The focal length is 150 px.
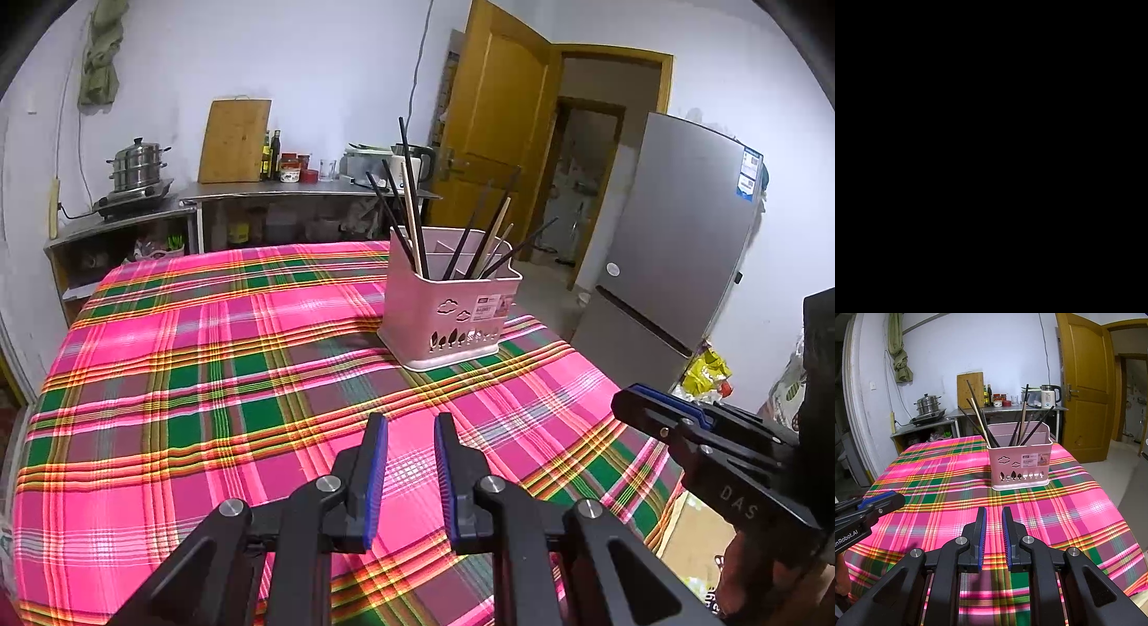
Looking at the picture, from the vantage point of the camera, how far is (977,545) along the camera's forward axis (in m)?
0.077

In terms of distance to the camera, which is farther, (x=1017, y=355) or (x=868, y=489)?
(x=868, y=489)

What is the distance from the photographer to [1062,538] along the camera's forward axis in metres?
0.222

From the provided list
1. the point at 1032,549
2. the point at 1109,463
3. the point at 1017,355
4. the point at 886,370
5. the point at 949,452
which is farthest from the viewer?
the point at 1109,463

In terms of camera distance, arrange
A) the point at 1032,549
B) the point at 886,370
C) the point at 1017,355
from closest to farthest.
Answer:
the point at 1032,549
the point at 886,370
the point at 1017,355

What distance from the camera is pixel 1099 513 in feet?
0.817

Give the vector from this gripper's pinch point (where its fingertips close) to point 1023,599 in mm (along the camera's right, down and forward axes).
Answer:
(43, 141, 17)

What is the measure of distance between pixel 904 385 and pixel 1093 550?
2.202 m

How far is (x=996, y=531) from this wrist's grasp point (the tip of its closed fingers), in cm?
15.1

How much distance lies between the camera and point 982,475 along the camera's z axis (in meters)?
0.424

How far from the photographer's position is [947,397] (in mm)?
1607

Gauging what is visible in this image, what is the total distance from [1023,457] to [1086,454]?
1773 mm

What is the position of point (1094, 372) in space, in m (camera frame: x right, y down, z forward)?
(1.159, -1.122, 1.093)

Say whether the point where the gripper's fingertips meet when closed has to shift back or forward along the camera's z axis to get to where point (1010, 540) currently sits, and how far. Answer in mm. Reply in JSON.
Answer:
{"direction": "back", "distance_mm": 48}

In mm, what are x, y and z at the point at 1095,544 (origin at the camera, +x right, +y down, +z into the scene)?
(189, 134, 193)

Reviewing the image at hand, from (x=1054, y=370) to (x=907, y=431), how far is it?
1863 millimetres

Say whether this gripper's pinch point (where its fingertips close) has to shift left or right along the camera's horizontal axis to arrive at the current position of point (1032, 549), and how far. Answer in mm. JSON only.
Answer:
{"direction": "right", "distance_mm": 20}

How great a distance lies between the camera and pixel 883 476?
490 millimetres

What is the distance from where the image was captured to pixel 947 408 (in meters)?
1.678

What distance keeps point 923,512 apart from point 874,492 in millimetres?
264

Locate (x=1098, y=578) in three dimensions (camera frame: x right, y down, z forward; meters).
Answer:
(0.050, 0.050, 0.041)

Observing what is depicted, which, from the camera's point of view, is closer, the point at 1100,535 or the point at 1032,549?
the point at 1032,549

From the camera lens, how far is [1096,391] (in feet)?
3.999

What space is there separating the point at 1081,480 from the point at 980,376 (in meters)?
1.597

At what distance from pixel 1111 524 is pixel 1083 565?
10.49 inches

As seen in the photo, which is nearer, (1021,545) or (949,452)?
(1021,545)

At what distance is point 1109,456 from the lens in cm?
180.3
